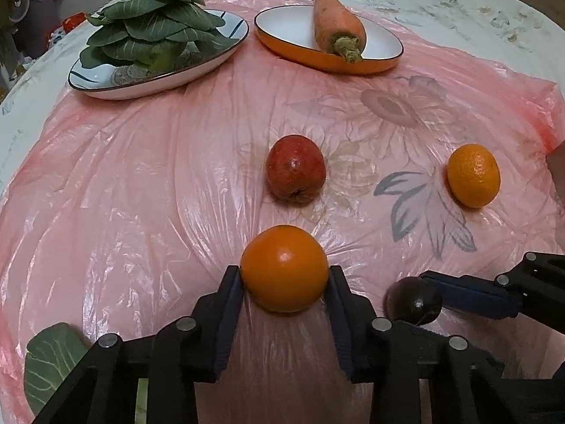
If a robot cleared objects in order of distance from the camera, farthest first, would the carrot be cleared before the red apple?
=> yes
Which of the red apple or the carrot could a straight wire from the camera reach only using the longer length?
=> the carrot
